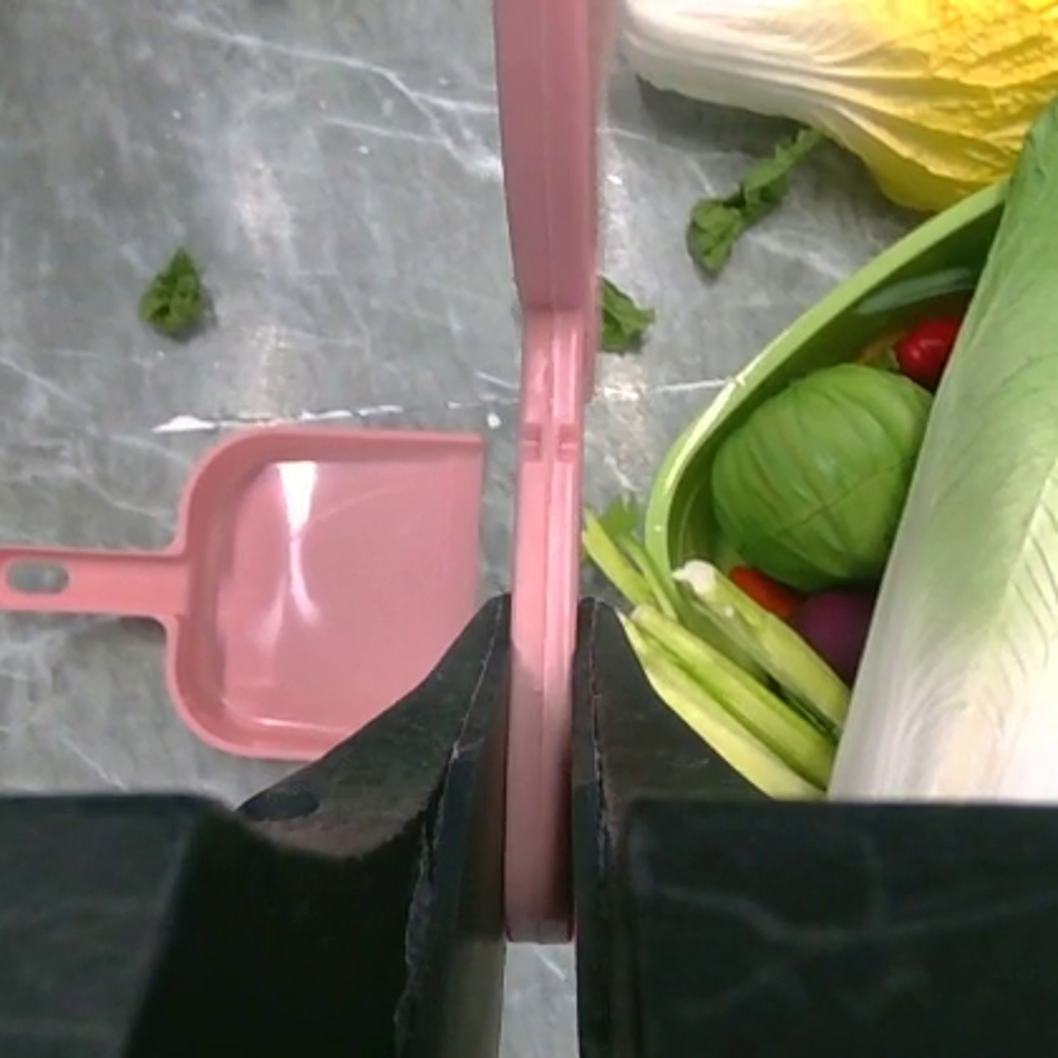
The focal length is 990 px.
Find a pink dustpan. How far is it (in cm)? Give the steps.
Pixel: (316, 583)
Edge pixels: (216, 746), (230, 439)
Apparent span = √((230 - 216)² + (746 - 439)²) = 307 px
True span ≈ 12.8 cm
Distance from the camera = focal length · true span / apparent span = 990 · 12.8 / 307 = 41.3 cm
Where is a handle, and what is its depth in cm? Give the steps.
Pixel: (79, 583)
Edge pixels: (75, 612), (78, 549)
Apparent span = √((78 - 75)² + (612 - 549)²) = 63 px
True span ≈ 2.6 cm
Distance from the camera = focal length · true span / apparent span = 990 · 2.6 / 63 = 40.9 cm
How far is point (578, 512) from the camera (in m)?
0.127
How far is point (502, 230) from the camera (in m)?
0.462
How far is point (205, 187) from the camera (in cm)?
45.9
